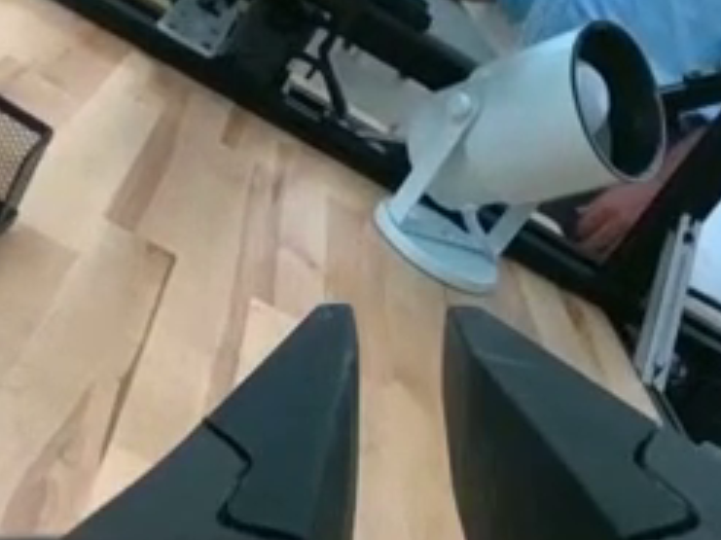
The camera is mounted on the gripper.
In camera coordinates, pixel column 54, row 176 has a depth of 0.392 meters.
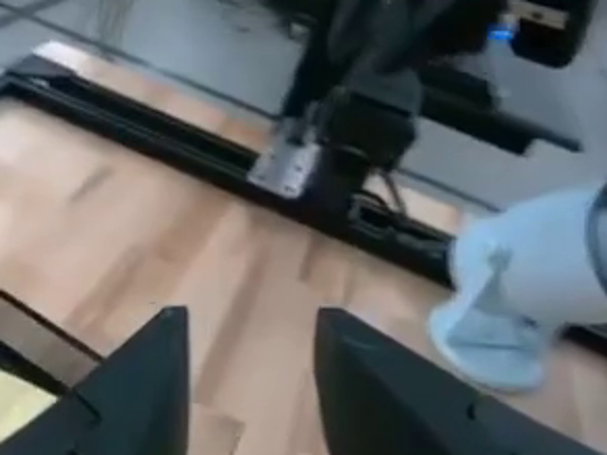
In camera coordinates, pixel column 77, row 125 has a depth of 0.692 meters.
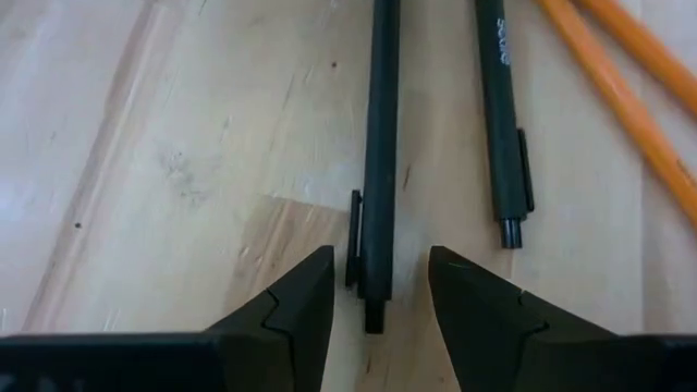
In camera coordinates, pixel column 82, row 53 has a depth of 0.126 meters.
